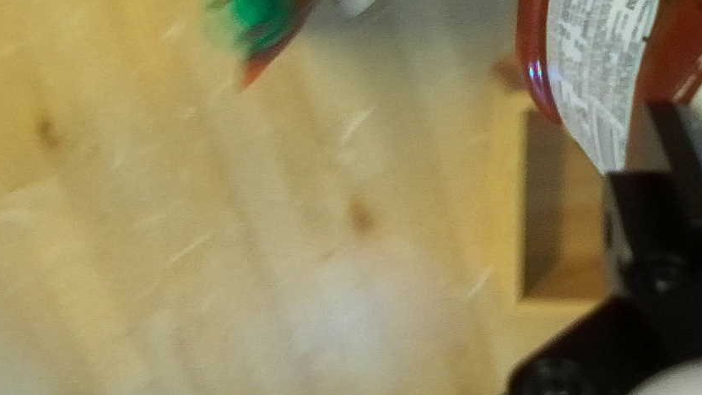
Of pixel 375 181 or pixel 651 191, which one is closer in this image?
pixel 651 191

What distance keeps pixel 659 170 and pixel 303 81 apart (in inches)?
14.11

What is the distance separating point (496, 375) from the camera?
0.574 m

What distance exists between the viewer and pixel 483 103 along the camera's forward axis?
501 millimetres

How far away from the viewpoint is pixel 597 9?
0.648ft

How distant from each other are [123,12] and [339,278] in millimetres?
193

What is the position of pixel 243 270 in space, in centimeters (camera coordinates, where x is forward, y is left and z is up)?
(53.4, 6.0, -4.2)

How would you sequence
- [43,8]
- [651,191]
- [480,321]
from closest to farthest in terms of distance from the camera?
[651,191] < [43,8] < [480,321]

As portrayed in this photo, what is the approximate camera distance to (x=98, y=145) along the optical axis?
19.68 inches

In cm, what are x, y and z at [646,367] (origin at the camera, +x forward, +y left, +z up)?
(11.0, -3.8, -2.2)

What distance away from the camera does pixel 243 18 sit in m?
0.329

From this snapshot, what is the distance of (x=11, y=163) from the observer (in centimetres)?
50.2

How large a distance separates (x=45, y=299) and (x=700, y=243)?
0.469 m

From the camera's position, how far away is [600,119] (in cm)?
19.4

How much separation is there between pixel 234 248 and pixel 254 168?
0.051 m

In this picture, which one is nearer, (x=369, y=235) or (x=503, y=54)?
(x=503, y=54)

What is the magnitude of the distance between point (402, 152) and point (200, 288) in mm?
142

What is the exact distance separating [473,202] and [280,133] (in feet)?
0.394

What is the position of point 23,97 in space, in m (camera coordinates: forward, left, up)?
(0.488, 0.167, 0.053)

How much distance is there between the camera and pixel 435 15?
0.479 meters

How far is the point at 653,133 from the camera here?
0.150m

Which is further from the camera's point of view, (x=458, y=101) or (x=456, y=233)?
(x=456, y=233)

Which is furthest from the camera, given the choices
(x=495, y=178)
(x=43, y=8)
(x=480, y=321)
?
(x=480, y=321)
